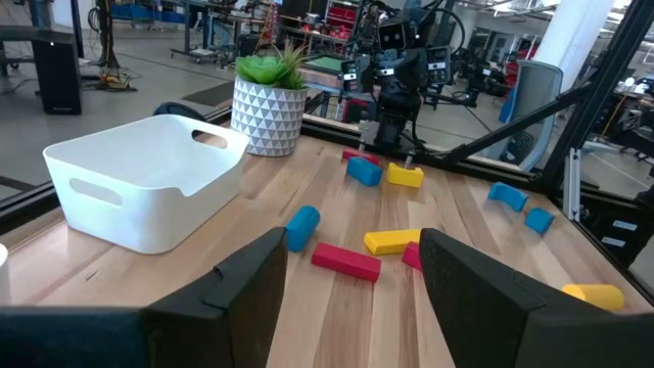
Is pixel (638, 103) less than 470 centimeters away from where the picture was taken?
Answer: yes
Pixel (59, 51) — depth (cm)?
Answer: 268.8 centimeters
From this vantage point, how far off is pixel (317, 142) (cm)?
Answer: 74.2 centimeters
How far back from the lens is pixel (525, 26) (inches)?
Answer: 140.3 inches
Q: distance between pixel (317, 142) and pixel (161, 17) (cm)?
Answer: 507.2 centimeters
